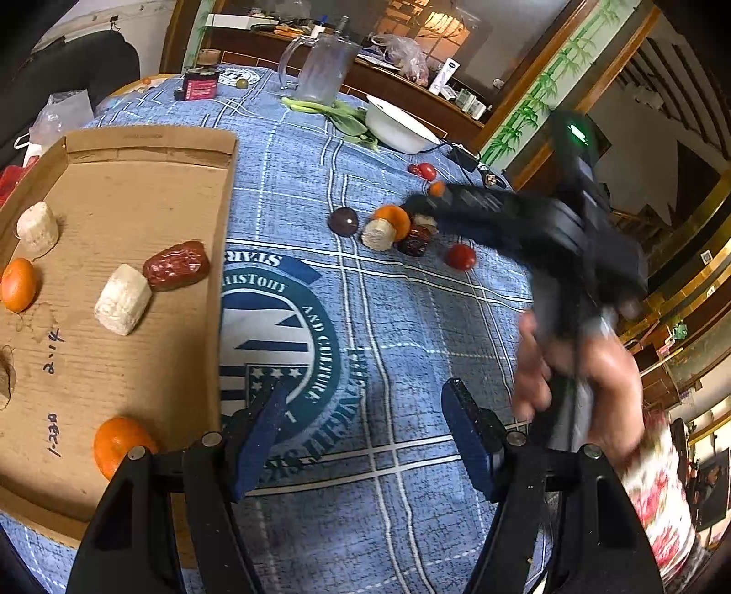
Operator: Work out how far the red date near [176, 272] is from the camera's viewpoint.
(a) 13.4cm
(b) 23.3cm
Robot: a
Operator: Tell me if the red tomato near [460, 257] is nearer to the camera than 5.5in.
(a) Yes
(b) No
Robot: b
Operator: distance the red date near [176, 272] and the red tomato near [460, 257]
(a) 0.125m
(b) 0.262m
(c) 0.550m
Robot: b
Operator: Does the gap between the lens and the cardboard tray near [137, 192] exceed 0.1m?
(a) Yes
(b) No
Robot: a
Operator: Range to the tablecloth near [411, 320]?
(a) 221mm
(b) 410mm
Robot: a
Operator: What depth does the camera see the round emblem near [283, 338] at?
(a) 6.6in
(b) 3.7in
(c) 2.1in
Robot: a
